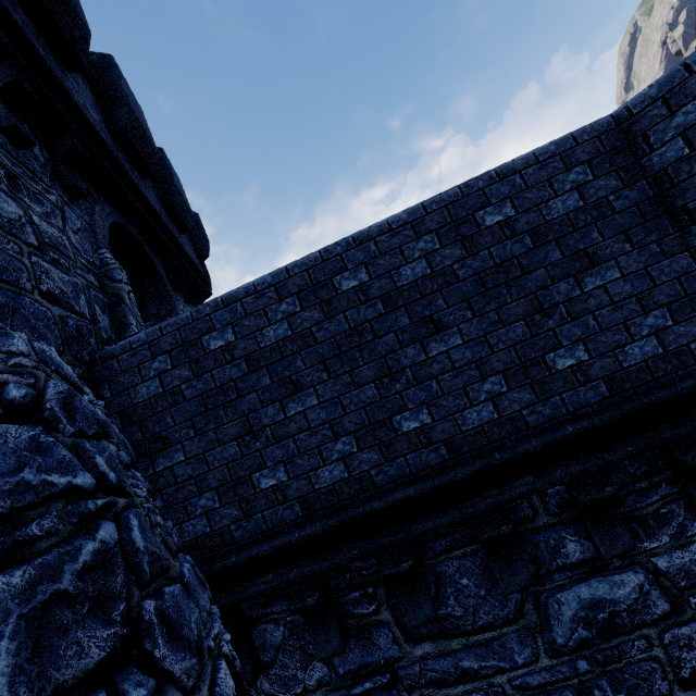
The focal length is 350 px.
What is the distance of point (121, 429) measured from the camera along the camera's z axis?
3699 mm

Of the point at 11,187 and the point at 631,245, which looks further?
the point at 11,187

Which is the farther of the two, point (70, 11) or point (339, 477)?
point (70, 11)

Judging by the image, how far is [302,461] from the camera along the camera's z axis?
3418 mm

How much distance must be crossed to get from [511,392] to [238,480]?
9.11ft

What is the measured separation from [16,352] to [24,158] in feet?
10.4

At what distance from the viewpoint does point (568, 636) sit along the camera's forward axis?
343 centimetres

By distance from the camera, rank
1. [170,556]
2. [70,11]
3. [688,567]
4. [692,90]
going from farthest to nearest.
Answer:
[70,11] > [688,567] > [692,90] > [170,556]

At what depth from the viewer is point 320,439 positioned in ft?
11.2

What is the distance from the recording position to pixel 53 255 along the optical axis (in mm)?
3941

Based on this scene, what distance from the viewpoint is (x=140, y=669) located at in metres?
1.91

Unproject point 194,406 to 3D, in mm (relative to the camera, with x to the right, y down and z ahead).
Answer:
(-1597, 604, 3611)

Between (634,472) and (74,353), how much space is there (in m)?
5.81

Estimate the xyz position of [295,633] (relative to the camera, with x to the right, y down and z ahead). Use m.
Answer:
(-0.57, 3.10, 3.77)

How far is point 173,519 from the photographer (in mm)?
3547

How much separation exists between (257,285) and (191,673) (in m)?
3.02

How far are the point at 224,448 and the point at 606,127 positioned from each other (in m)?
4.83

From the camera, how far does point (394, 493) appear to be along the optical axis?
325 centimetres

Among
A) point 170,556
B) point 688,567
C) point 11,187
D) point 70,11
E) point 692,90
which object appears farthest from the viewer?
point 70,11

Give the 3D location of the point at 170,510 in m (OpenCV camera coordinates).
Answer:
(-1.82, 1.66, 3.56)

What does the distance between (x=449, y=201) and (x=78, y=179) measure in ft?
19.0

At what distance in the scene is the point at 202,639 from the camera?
2.31 m

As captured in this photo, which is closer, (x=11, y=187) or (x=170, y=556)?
(x=170, y=556)
